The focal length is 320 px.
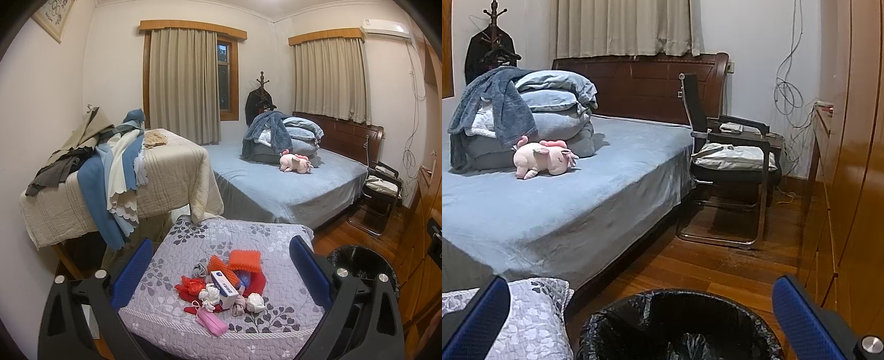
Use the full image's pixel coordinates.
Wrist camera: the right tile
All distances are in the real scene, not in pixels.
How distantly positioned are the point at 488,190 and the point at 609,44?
187.9 centimetres

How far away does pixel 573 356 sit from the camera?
1.639 feet

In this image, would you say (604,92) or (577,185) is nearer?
(577,185)

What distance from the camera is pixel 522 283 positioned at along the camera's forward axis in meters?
0.639

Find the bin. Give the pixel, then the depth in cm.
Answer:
[682,354], 61.0 cm

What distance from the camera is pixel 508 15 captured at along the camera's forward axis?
2.665 metres

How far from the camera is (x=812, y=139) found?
7.417 feet

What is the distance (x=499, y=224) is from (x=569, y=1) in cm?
251.9

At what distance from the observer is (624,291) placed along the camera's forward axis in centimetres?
135.0

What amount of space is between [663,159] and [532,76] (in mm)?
859

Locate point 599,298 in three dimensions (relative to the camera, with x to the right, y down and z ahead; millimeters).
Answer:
(-272, 511, 1292)

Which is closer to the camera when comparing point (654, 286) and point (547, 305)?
point (547, 305)

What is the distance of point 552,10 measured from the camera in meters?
2.735

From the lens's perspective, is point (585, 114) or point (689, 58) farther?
point (689, 58)

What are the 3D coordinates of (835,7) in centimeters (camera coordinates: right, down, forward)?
(134.4, -132.3, 191.0)

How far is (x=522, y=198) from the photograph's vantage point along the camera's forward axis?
115.4 centimetres

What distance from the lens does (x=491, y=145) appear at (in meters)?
1.480

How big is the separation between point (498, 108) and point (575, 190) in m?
0.660
